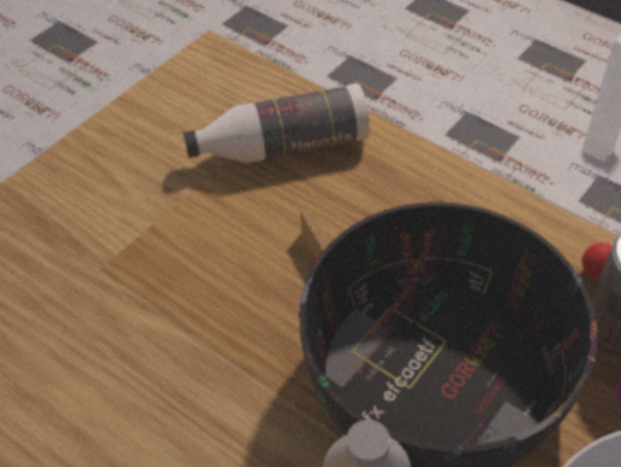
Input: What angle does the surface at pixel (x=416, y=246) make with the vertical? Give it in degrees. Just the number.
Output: 11
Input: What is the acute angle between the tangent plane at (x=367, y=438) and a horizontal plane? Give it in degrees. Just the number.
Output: 0
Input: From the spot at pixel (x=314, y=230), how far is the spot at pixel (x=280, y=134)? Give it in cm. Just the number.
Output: 13.3
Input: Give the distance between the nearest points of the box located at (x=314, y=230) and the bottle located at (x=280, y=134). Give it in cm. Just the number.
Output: 9.6
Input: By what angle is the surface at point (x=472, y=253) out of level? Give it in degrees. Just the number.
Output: 79
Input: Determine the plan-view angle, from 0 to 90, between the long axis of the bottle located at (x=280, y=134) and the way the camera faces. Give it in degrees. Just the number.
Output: 77
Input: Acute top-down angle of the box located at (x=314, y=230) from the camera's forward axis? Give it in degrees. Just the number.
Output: 22
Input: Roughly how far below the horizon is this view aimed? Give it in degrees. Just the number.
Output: 51
